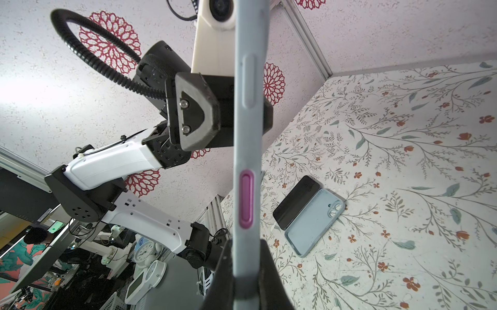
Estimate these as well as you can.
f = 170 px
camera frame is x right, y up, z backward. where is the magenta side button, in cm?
(0.0, -2.4, -6.3)
